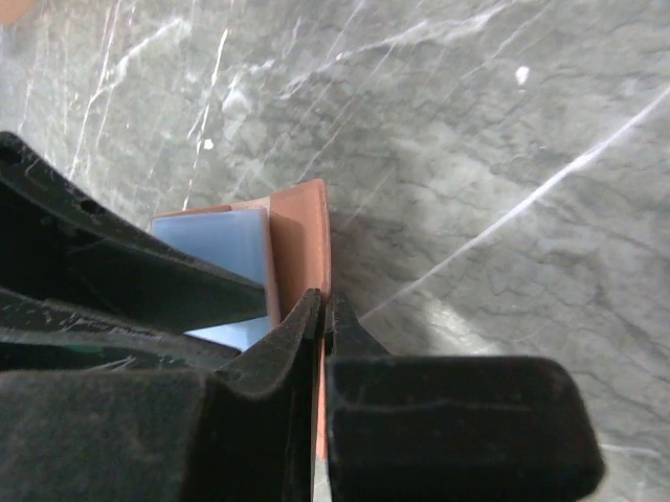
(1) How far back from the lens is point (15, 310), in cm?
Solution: 12.3
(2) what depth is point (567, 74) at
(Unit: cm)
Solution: 12.5
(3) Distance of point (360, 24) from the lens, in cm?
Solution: 16.9
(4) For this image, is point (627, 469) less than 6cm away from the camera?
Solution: no
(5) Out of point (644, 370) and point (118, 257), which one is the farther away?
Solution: point (118, 257)
